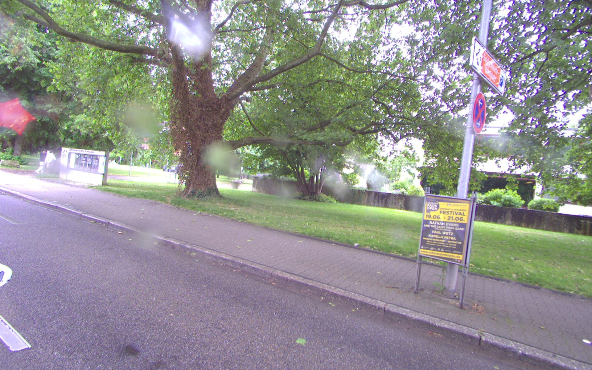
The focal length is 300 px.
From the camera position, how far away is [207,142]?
520 inches

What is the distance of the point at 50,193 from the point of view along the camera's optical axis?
39.9ft

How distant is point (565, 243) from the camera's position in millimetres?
12550

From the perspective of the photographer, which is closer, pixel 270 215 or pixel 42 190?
pixel 270 215

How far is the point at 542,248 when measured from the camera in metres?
10.9

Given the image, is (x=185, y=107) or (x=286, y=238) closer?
(x=286, y=238)

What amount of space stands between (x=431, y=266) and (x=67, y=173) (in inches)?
803

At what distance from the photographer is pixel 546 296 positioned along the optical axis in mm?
5359

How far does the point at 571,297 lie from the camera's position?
5.41 m

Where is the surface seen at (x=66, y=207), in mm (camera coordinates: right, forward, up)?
(-7059, 9315, -435)

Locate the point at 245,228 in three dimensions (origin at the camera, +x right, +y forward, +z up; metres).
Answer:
(-1.50, 8.77, -0.97)

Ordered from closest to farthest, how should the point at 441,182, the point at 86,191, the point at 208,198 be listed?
the point at 208,198 < the point at 86,191 < the point at 441,182

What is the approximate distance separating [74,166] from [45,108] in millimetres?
13342

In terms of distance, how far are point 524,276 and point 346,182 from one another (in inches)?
861

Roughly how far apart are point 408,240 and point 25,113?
1321 inches

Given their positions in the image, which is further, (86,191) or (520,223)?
(520,223)

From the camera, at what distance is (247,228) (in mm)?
8774

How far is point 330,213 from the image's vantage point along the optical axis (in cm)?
1523

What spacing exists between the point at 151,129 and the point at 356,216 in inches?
610

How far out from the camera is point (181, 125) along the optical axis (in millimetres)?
11856

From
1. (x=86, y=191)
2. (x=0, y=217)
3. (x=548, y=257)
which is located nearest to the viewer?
(x=0, y=217)

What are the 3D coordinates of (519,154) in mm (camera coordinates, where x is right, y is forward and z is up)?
(9455, 12938, 1582)

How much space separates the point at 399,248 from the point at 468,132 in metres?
3.60
